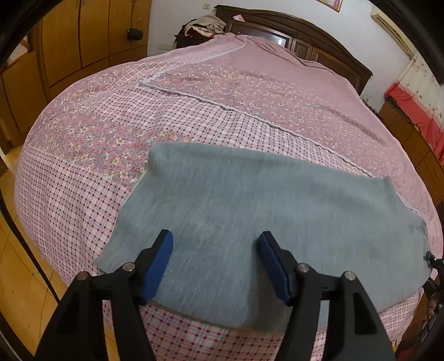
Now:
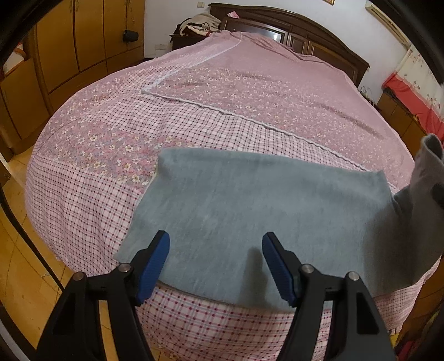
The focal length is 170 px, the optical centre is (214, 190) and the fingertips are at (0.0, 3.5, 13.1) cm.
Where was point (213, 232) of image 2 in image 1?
[207, 241]
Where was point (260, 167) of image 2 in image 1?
[264, 167]
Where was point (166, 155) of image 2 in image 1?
[158, 150]
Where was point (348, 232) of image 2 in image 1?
[357, 241]
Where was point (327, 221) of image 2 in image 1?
[337, 229]
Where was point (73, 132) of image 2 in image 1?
[64, 122]
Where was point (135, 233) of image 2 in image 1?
[119, 237]
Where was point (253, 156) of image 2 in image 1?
[257, 155]
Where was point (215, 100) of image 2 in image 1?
[217, 95]
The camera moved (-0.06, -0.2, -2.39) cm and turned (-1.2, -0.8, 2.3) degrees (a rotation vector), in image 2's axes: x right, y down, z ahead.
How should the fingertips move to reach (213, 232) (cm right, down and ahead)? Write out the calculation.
Same point in image 1: (207, 241)
Lens distortion: small
With the camera's turn undone = (207, 241) rotated by (1.2, 0.8, -2.3) degrees = (211, 237)
Disparity in y = 237 − 232 = 5 px, too small to triangulate
Estimated depth ≈ 14.5 cm
Right of the camera = (x − centre x) × depth / focal length = (213 − 214) × 14.5 / 170 = -0.1 cm
Down from the camera = (y − centre y) × depth / focal length = (232 − 190) × 14.5 / 170 = 3.6 cm
From the fingertips = (right, down, depth) − fingertips = (-0.1, 3.6, 14.5) − (0.0, 3.5, 13.1) = (-0.1, 0.1, 1.4) cm
Between the fingers? maybe
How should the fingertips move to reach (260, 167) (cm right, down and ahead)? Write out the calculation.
Same point in image 1: (264, 167)
Lens distortion: small
With the camera's turn undone = (264, 167) rotated by (1.2, 0.8, -2.3) degrees = (266, 161)
Disparity in x = 266 − 260 = 6 px, too small to triangulate
Estimated depth ≈ 18.6 cm
Right of the camera = (x − centre x) × depth / focal length = (260 − 214) × 18.6 / 170 = 5.0 cm
Down from the camera = (y − centre y) × depth / focal length = (167 − 190) × 18.6 / 170 = -2.5 cm
From the fingertips = (right, down, depth) − fingertips = (5.0, -2.5, 18.6) − (0.0, 3.5, 13.1) = (5.0, -6.0, 5.5) cm
Between the fingers? no
